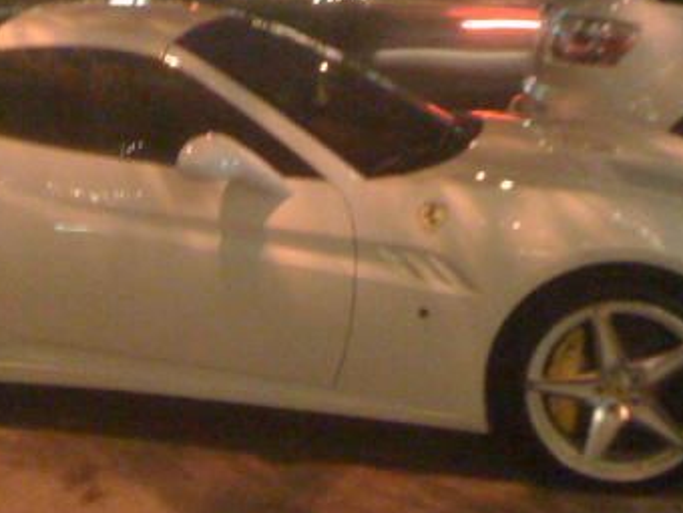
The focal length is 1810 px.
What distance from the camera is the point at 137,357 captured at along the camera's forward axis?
5.98 m

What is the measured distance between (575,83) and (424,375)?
130 inches

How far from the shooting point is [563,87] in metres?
8.77

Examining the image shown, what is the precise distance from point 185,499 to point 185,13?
1844mm

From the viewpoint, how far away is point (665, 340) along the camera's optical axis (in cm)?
576

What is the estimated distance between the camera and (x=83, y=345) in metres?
6.01

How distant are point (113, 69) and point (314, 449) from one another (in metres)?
1.47

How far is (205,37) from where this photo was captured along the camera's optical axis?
6.36 meters

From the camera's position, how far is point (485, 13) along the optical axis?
12.0 metres

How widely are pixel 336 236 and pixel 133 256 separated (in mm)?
673

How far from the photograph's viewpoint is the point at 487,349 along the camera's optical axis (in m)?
5.73

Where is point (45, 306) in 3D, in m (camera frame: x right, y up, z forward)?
(-0.98, -0.17, 5.99)

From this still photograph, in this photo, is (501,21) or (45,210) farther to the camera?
(501,21)

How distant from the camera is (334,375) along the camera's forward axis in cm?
583

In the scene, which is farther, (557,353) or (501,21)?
(501,21)

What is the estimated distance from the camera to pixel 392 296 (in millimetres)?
5727

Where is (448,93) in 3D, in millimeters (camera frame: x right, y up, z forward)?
(684, 1036, 11633)

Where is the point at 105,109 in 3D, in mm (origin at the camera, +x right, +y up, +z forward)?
(-797, 495, 6117)

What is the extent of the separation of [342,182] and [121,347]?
3.01 feet

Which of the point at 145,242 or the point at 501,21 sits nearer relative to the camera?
the point at 145,242

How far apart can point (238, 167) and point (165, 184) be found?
0.93 feet
